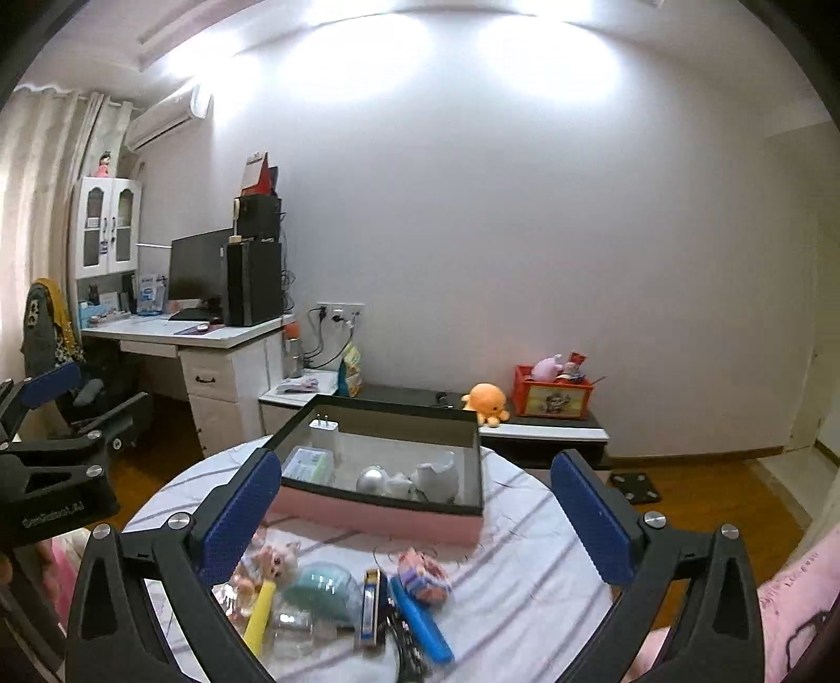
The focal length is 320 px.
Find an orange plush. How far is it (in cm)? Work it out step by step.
Pixel: (485, 402)
Opposite edges: (471, 388), (504, 421)
Span in the image = √((504 - 471)² + (421 - 388)²) = 47 px
Actual span ≈ 18.7 cm
Depth = focal length × actual span / span in the image = 320 × 18.7 / 47 = 127.3 cm
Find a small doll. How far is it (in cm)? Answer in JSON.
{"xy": [273, 559], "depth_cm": 22.9}
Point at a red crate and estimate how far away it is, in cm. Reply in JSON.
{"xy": [553, 392], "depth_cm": 124.0}
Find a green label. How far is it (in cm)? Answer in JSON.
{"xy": [310, 464], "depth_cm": 38.3}
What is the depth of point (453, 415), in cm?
51.3
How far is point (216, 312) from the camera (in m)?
1.45
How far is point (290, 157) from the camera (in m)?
1.33
